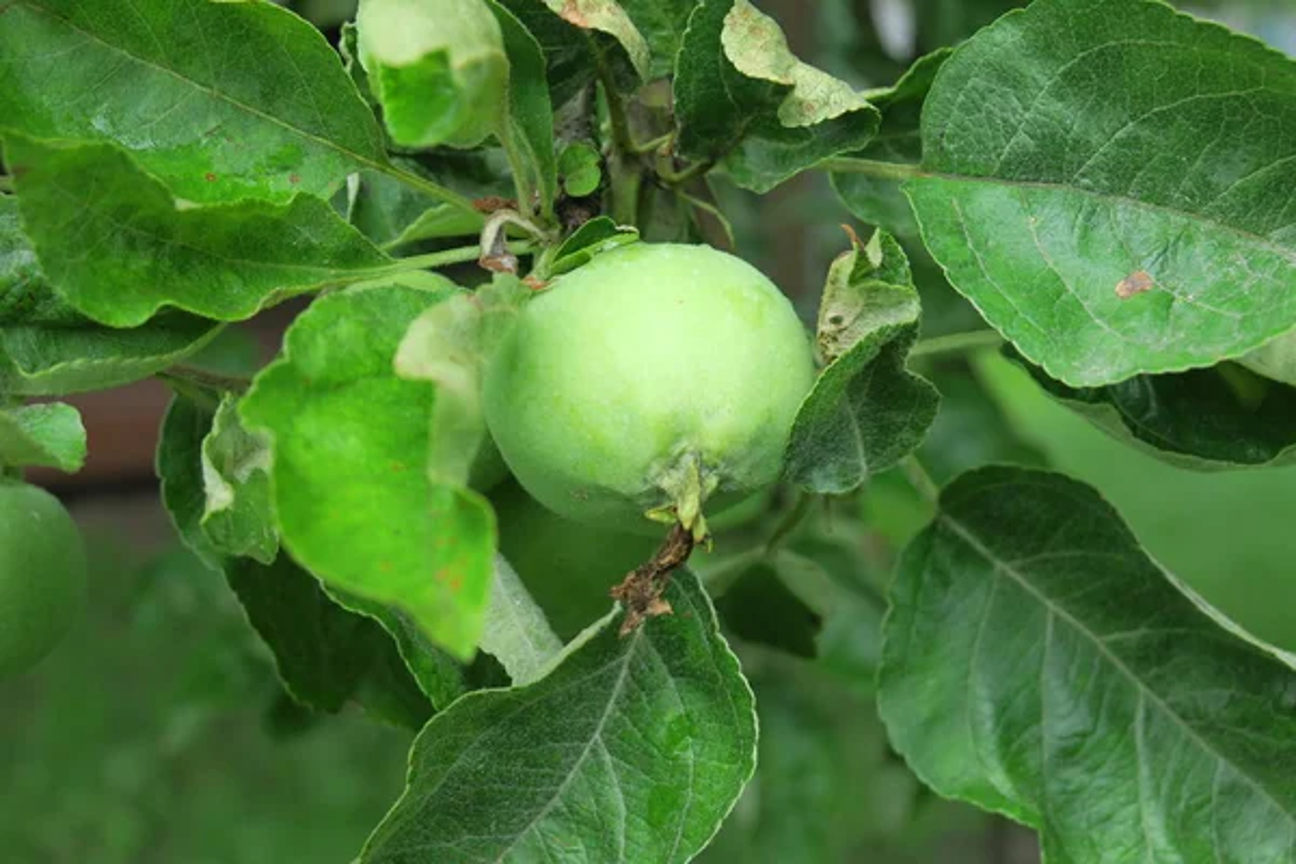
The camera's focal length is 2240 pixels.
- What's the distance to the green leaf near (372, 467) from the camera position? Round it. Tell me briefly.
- Estimated at 31 centimeters.
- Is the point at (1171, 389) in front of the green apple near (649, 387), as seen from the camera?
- no
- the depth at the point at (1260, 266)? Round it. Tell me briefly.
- Approximately 36 centimeters.
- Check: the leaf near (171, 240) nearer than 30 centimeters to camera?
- no
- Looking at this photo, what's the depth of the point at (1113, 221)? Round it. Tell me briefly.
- Approximately 38 centimeters.
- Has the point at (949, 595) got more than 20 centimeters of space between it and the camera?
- yes
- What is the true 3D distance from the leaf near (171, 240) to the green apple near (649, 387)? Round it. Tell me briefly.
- Around 8 centimeters, point to point.
